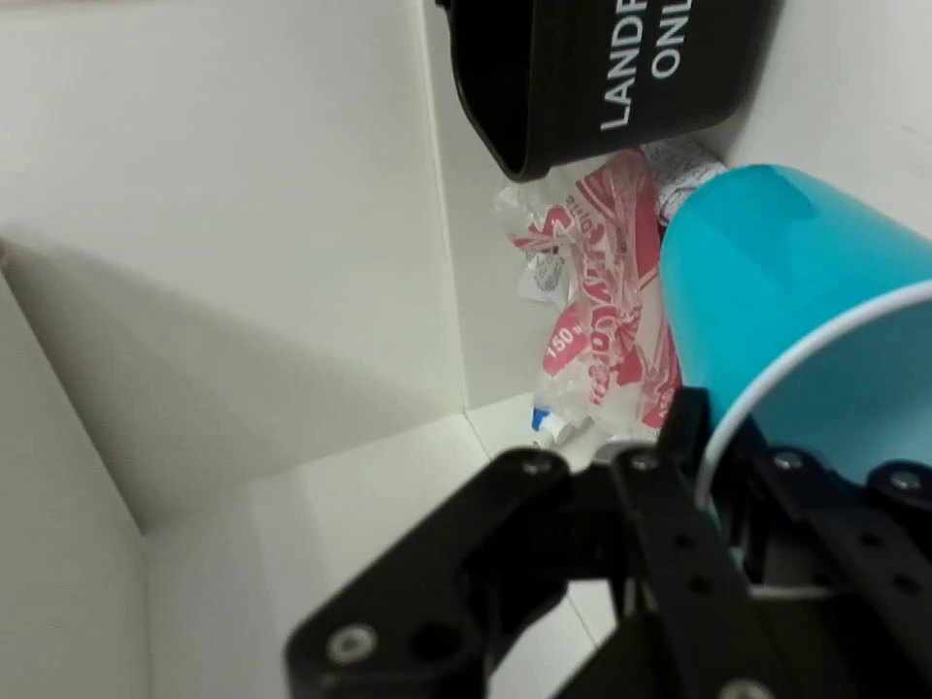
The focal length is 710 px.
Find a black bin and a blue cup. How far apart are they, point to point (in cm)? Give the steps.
Black bin: at (591, 76), depth ≈ 38.8 cm
Blue cup: at (897, 352), depth ≈ 19.6 cm
Offset across the image ≈ 16.9 cm
Depth offset = 38.8 − 19.6 = 19.2 cm
Straight-line distance = √(offset across the image² + depth offset²) = √(16.9² + 19.2²) = 25.6 cm
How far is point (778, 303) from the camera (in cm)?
14.5
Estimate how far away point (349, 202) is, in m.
0.669
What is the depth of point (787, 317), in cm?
13.9
